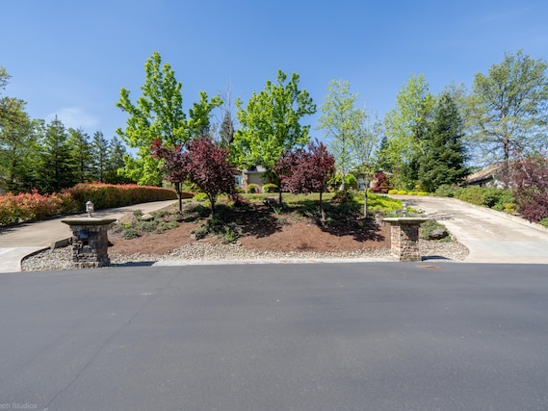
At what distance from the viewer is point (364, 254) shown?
892 cm

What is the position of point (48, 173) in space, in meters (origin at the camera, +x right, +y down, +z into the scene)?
(-16.16, -2.27, 17.20)

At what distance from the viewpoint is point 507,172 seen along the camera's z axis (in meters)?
20.1

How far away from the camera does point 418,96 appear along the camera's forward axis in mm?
26379

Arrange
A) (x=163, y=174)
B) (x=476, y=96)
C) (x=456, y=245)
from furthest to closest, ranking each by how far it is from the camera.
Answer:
(x=476, y=96) → (x=163, y=174) → (x=456, y=245)

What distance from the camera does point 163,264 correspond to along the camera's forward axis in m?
7.09

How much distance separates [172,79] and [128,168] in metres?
5.03

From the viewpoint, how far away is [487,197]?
17.0m

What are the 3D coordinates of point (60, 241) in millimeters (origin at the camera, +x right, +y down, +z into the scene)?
(-7415, 1237, 8322)

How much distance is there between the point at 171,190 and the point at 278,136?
19.5m

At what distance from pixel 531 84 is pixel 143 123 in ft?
103

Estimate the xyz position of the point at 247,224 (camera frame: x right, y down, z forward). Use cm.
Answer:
(-126, 89, 1123)

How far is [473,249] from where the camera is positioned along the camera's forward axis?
911 cm

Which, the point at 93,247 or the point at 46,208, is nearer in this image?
the point at 93,247

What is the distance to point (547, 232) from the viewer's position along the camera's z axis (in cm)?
1129

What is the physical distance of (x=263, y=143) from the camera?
12.1 m

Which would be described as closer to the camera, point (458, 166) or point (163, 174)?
point (163, 174)

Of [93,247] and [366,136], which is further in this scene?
[366,136]

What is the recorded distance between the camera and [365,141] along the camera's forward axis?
13101mm

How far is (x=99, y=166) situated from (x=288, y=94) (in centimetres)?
2970

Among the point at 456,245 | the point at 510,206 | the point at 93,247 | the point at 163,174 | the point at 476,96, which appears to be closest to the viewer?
the point at 93,247

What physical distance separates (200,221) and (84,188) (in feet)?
35.1

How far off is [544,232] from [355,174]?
8824 mm
